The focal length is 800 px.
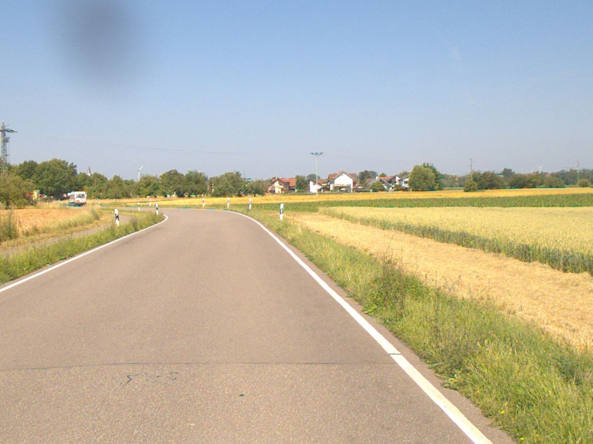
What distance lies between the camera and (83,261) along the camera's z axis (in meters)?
19.4

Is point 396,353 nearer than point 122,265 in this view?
Yes

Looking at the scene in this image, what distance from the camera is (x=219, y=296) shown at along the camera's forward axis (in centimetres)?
1174

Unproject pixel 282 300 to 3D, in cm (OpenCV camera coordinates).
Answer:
(-20, 107, 1148)

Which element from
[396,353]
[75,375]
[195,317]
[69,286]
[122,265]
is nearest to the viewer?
[75,375]

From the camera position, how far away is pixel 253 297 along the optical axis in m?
11.8

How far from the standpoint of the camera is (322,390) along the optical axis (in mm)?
6273

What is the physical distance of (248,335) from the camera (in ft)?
28.0

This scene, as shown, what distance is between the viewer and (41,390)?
6.22 metres

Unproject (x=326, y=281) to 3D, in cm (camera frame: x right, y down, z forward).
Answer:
(53, 99, 1419)

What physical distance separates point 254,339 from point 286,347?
1.92ft

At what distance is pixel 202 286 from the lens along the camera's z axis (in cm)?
1305

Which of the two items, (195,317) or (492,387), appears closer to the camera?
(492,387)

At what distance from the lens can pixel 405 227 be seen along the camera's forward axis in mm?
39509

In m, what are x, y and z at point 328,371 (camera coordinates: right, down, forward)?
(0.28, 1.24, 6.98)

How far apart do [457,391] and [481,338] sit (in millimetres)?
711

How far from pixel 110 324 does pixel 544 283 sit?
37.5 ft

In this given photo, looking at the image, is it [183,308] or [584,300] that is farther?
[584,300]

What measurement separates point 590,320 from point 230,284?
224 inches

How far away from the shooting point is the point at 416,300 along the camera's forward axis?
1012 centimetres

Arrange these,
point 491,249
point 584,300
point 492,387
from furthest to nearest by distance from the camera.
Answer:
point 491,249, point 584,300, point 492,387

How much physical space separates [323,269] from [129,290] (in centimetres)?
459

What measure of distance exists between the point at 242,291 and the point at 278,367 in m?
5.39
